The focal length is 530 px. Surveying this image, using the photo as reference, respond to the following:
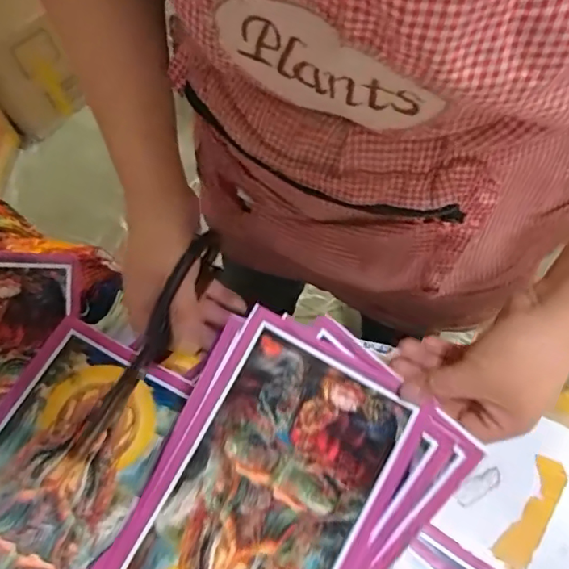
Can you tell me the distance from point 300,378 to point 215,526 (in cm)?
11.8

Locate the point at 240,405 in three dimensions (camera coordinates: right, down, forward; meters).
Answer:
(-0.032, 0.088, 0.390)

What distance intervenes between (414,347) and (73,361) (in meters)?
0.271

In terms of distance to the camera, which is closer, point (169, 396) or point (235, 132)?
point (235, 132)

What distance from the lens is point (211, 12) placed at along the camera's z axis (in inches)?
9.29

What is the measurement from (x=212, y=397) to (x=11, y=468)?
0.524 ft

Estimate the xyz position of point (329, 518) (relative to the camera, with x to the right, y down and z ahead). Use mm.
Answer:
(31, 156, 359)

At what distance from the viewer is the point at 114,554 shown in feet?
1.251

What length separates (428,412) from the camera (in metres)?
0.360

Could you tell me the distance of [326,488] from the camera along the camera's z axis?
1.199ft

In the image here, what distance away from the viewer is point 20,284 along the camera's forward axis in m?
0.420

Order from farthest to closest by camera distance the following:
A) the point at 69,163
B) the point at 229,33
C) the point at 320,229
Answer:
the point at 69,163
the point at 320,229
the point at 229,33

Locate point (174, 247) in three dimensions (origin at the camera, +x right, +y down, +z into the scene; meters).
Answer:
(-0.076, -0.026, 0.368)

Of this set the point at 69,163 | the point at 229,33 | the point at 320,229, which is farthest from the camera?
the point at 69,163

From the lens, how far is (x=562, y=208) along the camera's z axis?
0.387m

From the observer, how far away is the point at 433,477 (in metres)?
0.350

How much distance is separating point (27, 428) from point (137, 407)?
82mm

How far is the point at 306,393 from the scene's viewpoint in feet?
1.262

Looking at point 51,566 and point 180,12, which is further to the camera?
point 51,566

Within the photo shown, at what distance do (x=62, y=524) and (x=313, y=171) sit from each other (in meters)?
0.313

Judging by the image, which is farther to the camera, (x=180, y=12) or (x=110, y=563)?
(x=110, y=563)

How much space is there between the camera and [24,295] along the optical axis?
1.385ft

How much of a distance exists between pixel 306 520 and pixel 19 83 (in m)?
1.385
